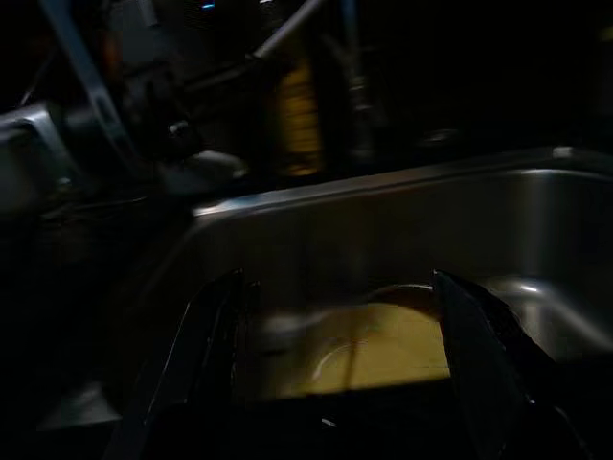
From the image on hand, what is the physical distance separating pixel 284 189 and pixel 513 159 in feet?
1.005

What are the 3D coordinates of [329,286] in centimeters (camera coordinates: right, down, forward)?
(3.6, 10.0, 56.0)

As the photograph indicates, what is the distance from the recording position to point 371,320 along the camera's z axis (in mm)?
444

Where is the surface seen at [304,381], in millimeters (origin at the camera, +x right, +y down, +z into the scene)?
(0, 176, 412)

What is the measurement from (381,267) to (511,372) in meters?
0.486

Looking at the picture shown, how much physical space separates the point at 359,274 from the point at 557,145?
310 millimetres

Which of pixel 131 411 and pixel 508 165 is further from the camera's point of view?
pixel 508 165

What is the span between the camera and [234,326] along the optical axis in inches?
3.66

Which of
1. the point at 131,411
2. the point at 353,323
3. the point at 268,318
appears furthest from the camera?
the point at 268,318

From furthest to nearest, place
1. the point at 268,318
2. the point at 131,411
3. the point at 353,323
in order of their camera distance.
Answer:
the point at 268,318 > the point at 353,323 > the point at 131,411

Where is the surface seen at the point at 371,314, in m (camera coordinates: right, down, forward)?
(0.077, 0.113, 0.447)

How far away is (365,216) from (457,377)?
1.446ft

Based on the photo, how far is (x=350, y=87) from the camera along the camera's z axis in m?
0.539

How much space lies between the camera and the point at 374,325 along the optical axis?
44.0cm

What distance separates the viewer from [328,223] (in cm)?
53.2

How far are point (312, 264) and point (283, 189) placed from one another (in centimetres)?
11.2

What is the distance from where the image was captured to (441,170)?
1.706 feet

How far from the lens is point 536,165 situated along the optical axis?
493 mm

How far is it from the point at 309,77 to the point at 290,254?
0.774 feet

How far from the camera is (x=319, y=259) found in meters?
0.547

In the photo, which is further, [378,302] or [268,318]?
[268,318]

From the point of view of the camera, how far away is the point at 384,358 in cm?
40.5

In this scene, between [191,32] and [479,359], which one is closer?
[479,359]
